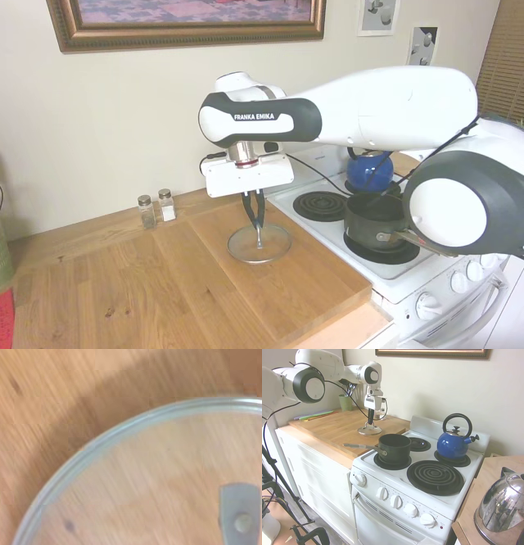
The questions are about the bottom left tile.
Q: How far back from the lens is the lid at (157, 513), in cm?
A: It's 18.9 centimeters away.
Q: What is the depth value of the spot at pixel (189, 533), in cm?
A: About 19.2 centimeters.
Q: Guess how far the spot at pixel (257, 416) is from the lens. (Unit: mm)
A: 186 millimeters.
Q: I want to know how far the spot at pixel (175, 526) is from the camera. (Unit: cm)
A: 19.0 centimeters.
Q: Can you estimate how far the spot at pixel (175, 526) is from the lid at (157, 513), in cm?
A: I'd say 0.9 centimeters.
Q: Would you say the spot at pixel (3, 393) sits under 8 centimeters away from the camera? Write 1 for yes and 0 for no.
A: 0
